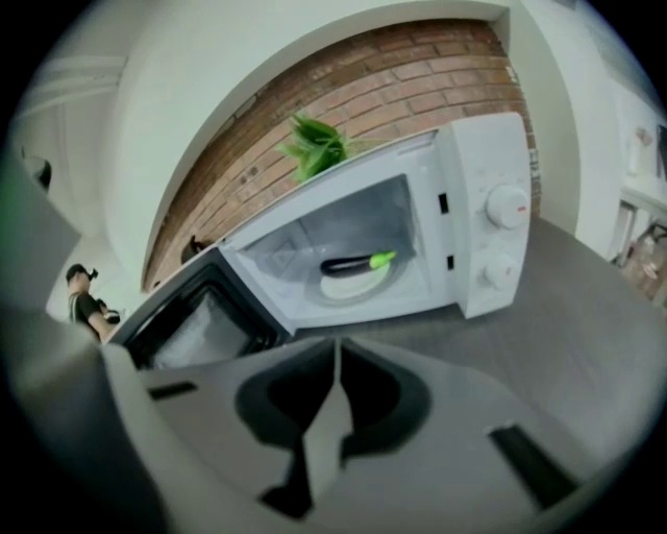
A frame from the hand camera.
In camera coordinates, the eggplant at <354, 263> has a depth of 32.3 centimetres.
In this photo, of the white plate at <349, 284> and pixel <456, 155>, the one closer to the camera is pixel <456, 155>.
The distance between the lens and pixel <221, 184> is 57.6 centimetres.
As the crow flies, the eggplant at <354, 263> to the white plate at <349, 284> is 4.5 centimetres.
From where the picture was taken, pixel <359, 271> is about 32.9 centimetres away.
